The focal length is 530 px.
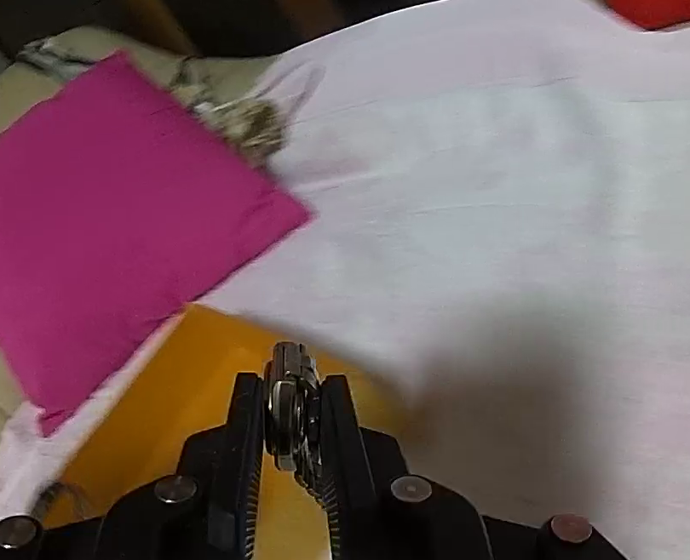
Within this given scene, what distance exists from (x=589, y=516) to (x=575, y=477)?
0.022 meters

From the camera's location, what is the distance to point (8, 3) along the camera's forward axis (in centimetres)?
314.2

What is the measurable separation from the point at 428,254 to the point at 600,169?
0.148 m

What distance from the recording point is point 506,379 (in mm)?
283

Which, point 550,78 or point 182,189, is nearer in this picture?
point 550,78

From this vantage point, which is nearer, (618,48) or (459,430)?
(459,430)

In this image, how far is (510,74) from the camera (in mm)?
465

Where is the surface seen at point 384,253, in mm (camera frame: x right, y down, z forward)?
(32, -21, 424)

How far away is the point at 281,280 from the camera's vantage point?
479 millimetres

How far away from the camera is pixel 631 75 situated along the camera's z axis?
40.4 cm

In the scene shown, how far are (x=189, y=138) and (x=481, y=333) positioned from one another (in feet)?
1.342

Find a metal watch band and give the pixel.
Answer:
[293, 411]

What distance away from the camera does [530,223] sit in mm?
361

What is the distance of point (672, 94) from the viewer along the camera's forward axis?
0.365m

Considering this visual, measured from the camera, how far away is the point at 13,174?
516 millimetres

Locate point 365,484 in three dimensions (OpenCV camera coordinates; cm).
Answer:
(0.4, 3.4, 8.3)

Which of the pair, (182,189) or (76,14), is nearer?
(182,189)

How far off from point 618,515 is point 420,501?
179 millimetres
